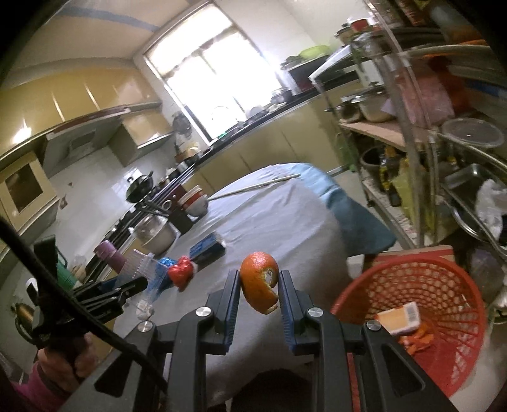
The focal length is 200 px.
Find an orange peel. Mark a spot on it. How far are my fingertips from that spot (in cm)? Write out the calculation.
Where the fingertips would meet: at (258, 277), depth ~ 12.9 cm
Orange peel: at (259, 282), depth ~ 10.7 cm
Ahead = object depth - fingertip depth = 10.7 - 12.9 = -2.2 cm
Right of the fingertips ~ 0.1 cm
Down from the fingertips ~ -0.3 cm
Distance = sqrt(ahead**2 + right**2 + down**2) = sqrt((-2.2)**2 + 0.1**2 + (-0.3)**2) = 2.2 cm
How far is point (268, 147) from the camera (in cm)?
159.3
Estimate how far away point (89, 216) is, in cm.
112.0
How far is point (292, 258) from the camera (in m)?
0.301
